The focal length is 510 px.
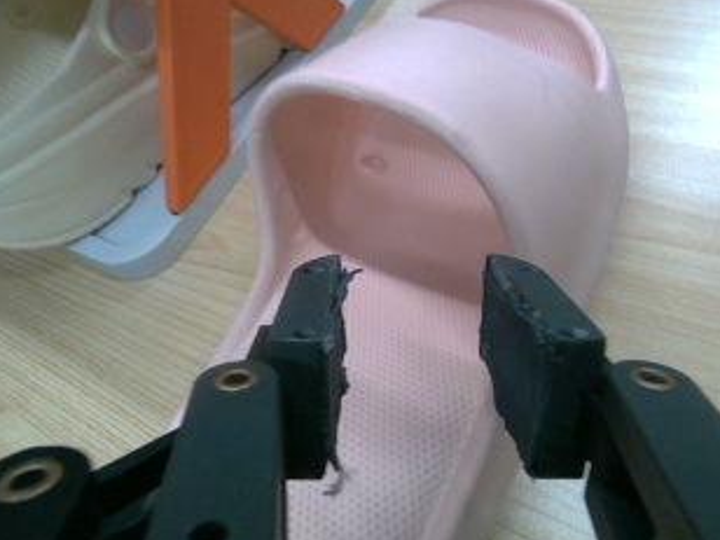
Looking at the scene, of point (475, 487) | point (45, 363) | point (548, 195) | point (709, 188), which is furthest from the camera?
point (45, 363)

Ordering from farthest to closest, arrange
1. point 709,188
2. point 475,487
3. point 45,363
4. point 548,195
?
point 45,363
point 709,188
point 475,487
point 548,195

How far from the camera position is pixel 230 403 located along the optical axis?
6.6 cm

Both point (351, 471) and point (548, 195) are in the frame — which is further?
point (351, 471)

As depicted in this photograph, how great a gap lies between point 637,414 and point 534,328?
0.018 m

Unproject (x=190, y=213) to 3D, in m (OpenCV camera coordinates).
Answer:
(-0.071, -0.023, 0.214)

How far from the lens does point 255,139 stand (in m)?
0.148

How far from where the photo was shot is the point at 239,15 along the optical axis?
21.4cm

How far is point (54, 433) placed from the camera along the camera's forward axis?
0.184m

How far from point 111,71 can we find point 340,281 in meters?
0.159

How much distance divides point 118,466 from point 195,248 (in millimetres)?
160

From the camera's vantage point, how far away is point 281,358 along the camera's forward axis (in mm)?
73

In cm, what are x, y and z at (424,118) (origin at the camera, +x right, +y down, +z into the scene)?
(1.5, -3.5, 11.7)

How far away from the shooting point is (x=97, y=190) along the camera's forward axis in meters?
0.207

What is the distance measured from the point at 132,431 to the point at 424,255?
119 millimetres

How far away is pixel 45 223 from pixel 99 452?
0.302 ft

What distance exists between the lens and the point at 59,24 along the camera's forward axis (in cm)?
24.3

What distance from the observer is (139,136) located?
21.3 cm

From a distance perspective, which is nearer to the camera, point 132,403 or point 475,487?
point 475,487

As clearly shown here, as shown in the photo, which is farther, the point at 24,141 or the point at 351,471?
the point at 24,141

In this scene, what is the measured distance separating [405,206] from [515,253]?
0.268ft

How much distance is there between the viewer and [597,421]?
0.071 meters

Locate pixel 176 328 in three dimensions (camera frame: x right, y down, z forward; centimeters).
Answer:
(-7.0, 2.2, 19.6)
